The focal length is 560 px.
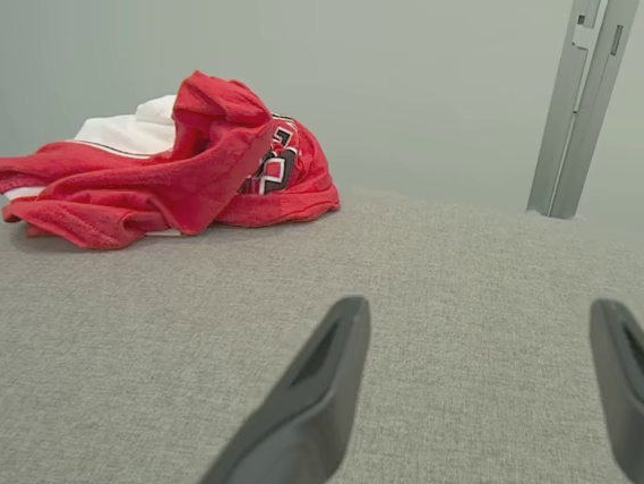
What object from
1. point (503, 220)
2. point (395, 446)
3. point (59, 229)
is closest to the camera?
point (395, 446)

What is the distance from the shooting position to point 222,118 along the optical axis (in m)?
0.36

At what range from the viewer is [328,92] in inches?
30.46

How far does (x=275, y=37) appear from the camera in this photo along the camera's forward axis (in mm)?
763

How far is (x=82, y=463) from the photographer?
23.6 centimetres

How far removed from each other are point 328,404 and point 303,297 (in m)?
0.25

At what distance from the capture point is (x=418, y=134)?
0.76m

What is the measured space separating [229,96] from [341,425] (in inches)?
11.78

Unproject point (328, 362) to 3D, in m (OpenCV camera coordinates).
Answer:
(0.001, 0.019, 0.087)

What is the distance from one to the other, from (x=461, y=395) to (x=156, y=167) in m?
0.23

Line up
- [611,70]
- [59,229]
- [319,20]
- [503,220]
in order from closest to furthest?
[59,229] → [503,220] → [611,70] → [319,20]

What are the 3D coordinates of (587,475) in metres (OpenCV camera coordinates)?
(0.112, 0.101, 0.212)

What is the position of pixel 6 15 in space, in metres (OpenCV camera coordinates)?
(-0.404, -0.295, 0.851)

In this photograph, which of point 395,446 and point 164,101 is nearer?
point 395,446

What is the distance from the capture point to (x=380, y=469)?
0.22m

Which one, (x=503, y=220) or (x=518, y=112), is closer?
(x=503, y=220)

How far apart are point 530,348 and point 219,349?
161 millimetres

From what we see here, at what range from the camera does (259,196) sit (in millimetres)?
402

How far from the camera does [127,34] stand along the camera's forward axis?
2.677 ft

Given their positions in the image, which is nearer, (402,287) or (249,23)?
(402,287)

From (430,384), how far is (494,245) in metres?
0.16

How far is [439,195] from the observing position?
2.601ft

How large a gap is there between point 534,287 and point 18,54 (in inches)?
31.79
